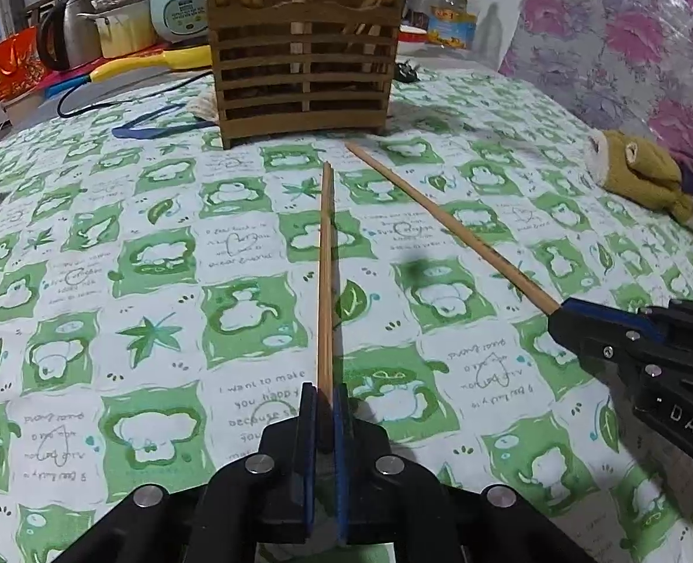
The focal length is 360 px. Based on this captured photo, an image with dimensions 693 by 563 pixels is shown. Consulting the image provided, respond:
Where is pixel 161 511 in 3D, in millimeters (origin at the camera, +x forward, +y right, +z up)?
(54, -37, -46)

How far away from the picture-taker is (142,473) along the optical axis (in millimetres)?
97

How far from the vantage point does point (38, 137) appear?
0.308 metres

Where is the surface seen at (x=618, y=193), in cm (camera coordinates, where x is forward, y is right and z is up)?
(29.1, 28.7, 9.7)

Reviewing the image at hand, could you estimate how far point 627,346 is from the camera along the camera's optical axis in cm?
11.8

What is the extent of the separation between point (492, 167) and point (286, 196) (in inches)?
6.76

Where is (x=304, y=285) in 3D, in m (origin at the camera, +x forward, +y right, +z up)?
(0.166, -0.020, -0.002)

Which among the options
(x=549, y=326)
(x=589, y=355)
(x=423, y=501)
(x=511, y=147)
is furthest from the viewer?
(x=511, y=147)

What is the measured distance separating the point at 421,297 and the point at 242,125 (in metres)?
0.195

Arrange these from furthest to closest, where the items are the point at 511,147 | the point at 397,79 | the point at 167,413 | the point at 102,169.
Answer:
the point at 397,79 > the point at 511,147 > the point at 102,169 > the point at 167,413

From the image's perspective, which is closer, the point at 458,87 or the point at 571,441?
the point at 571,441

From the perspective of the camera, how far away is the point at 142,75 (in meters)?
0.458

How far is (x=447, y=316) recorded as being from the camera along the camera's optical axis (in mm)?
161

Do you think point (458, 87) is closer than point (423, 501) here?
No

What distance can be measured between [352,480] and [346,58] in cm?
27.3

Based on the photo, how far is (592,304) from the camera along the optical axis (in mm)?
149

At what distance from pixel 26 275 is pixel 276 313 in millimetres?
160

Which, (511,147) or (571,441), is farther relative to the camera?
(511,147)

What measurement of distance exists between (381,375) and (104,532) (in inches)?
4.37

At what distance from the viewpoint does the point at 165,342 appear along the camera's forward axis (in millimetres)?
135

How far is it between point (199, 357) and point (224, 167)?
0.154m

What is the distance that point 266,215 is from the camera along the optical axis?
20.0 centimetres

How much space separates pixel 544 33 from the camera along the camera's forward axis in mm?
522
